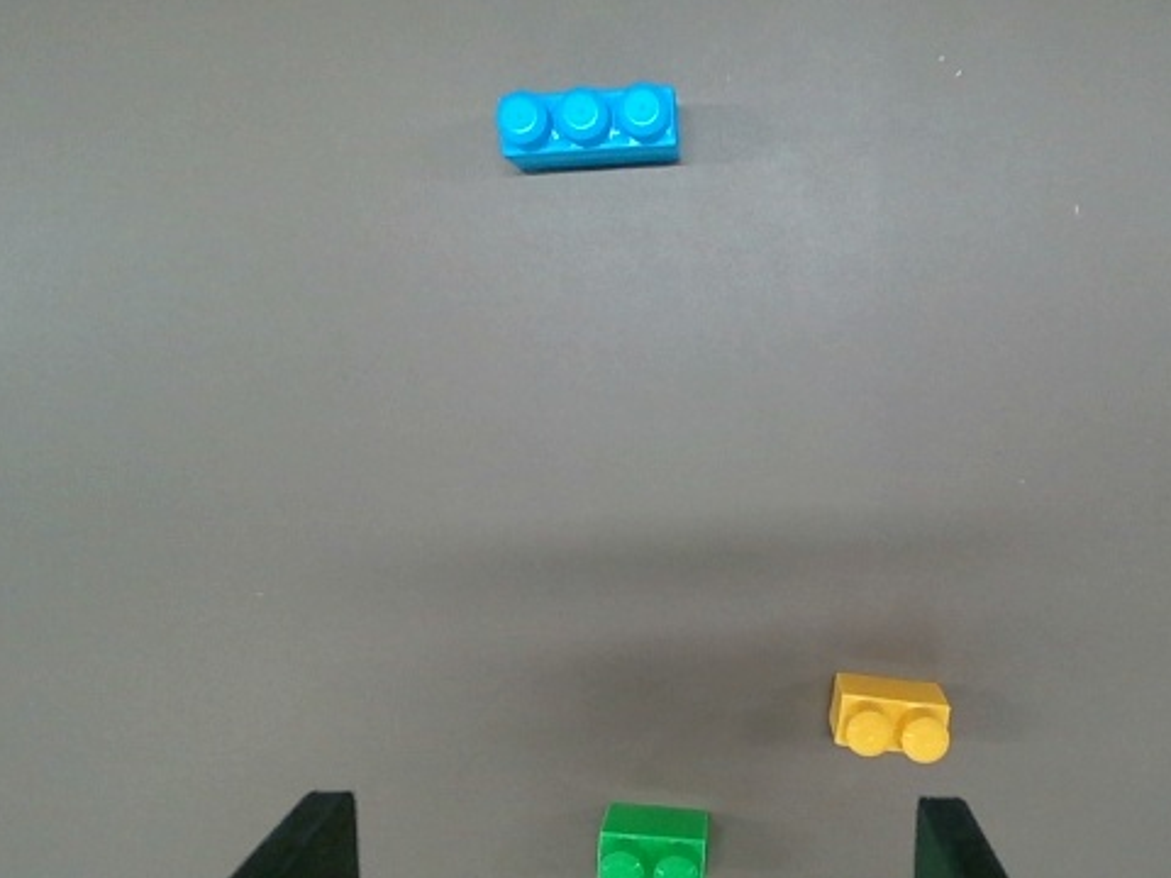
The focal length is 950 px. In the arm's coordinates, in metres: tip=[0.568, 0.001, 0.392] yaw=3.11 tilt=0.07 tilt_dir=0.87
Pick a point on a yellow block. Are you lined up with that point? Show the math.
Yellow block: at (879, 715)
Going straight down, the gripper lands at: (712, 468)
Gap right in the picture ≈ 0.091 m
Gap up in the picture ≈ -0.133 m
Picture right, in the arm's axes = (cos(yaw), sin(yaw)) = (cos(3.11), sin(3.11)) = (-1.000, 0.032)
Picture up, in the arm's axes = (-sin(yaw), cos(yaw)) = (-0.032, -1.000)
Move = gap right · picture right + gap up · picture up = 0.091 · (-1.000, 0.032) + (-0.133) · (-0.032, -1.000) = (-0.087, 0.136) m
Target = tip + move = (0.568, 0.001) + (-0.087, 0.136) = (0.481, 0.137) m
Distance to move = √((-0.087)² + 0.136²) = 0.161 m
Lined up (within 0.02 m)? 0.161 ≥ 0.02, so no
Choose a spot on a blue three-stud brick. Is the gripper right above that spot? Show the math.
Blue three-stud brick: at (586, 125)
Going straight down, the gripper lands at: (712, 468)
Gap right in the picture ≈ -0.059 m
Gap up in the picture ≈ 0.185 m
Picture right, in the arm's axes = (cos(yaw), sin(yaw)) = (cos(3.11), sin(3.11)) = (-1.000, 0.032)
Picture up, in the arm's axes = (-sin(yaw), cos(yaw)) = (-0.032, -1.000)
Move = gap right · picture right + gap up · picture up = -0.059 · (-1.000, 0.032) + 0.185 · (-0.032, -1.000) = (0.053, -0.187) m
Target = tip + move = (0.568, 0.001) + (0.053, -0.187) = (0.621, -0.186) m
Distance to move = √(0.053² + (-0.187)²) = 0.194 m
Lined up (within 0.02 m)? 0.194 ≥ 0.02, so no
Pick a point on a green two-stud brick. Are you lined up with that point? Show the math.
Green two-stud brick: at (652, 845)
Going straight down, the gripper lands at: (712, 468)
Gap right in the picture ≈ -0.039 m
Gap up in the picture ≈ -0.216 m
Picture right, in the arm's axes = (cos(yaw), sin(yaw)) = (cos(3.11), sin(3.11)) = (-1.000, 0.032)
Picture up, in the arm's axes = (-sin(yaw), cos(yaw)) = (-0.032, -1.000)
Move = gap right · picture right + gap up · picture up = -0.039 · (-1.000, 0.032) + (-0.216) · (-0.032, -1.000) = (0.046, 0.215) m
Target = tip + move = (0.568, 0.001) + (0.046, 0.215) = (0.614, 0.216) m
Distance to move = √(0.046² + 0.215²) = 0.220 m
Lined up (within 0.02 m)? 0.220 ≥ 0.02, so no
